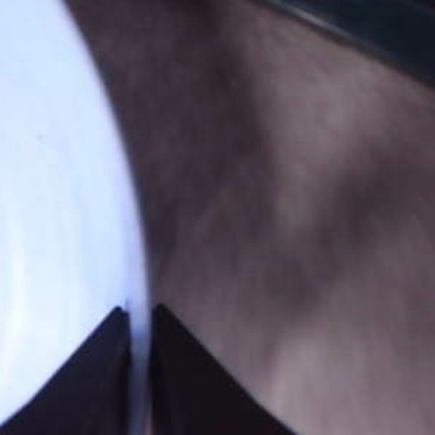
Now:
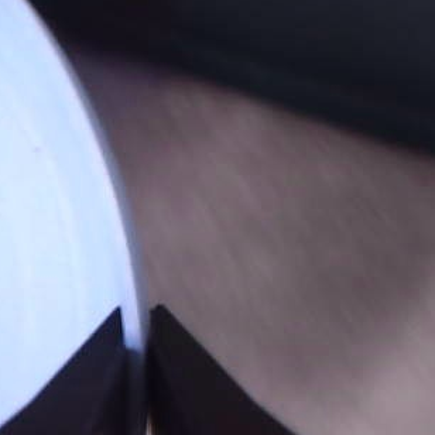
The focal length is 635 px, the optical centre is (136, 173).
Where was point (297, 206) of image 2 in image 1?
[399, 283]
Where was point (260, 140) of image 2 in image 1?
[339, 136]
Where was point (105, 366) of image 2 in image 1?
on the gripper
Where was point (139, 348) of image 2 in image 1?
on the gripper
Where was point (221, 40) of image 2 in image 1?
out of view
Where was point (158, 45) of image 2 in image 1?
out of view
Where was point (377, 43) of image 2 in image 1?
out of view
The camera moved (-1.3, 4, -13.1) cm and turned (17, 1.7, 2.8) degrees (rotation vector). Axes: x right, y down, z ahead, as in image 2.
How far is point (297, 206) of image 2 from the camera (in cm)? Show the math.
Same point in image 1: (399, 283)
Lens distortion: small
With the camera's turn undone = (399, 283) rotated by (-17, -1.7, -2.8) degrees = (412, 477)
Disparity in y = 477 - 206 = 271 px
Pixels from centre = 477 - 173 = 304 px
Depth = (focal length * move down - pixels from centre * move ahead) / disparity = (635 * 4 - 304 * (-13.1)) / 271 = (2540 - (-3982.4)) / 271 = 6522.4 / 271 = 24.1 cm
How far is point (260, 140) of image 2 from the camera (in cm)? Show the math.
Same point in image 1: (339, 136)
Lens distortion: small
With the camera's turn undone = (339, 136) rotated by (-17, -1.7, -2.8) degrees = (326, 317)
Disparity in y = 317 - 140 = 177 px
Pixels from centre = 317 - 173 = 144 px
Depth = (focal length * move down - pixels from centre * move ahead) / disparity = (635 * 4 - 144 * (-13.1)) / 177 = (2540 - (-1886.4)) / 177 = 4426.4 / 177 = 25.0 cm
